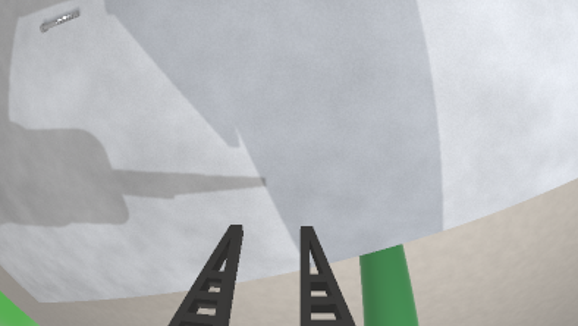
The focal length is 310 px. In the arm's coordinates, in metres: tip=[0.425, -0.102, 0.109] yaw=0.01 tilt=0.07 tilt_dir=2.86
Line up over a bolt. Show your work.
Bolt: pixel (57, 21)
Spot straight below the gripper: (281, 181)
Offset right in the image ~ -0.104 m
Offset up in the image ~ 0.085 m
Image right, in the arm's axes = (cos(yaw), sin(yaw)) = (cos(0.01), sin(0.01)) = (1.000, 0.010)
Image up, in the arm's axes = (-sin(yaw), cos(yaw)) = (-0.010, 1.000)
Move = offset right * image right + offset up * image up = -0.104 * (1.000, 0.010) + 0.085 * (-0.010, 1.000) = (-0.105, 0.084) m
New position = tip + move = (0.425, -0.102) + (-0.105, 0.084) = (0.320, -0.018) m
Length of the move = sqrt((-0.105)**2 + 0.084**2) = 0.134 m
Already lined up (within 0.02 m)? 0.134 >= 0.02, so no
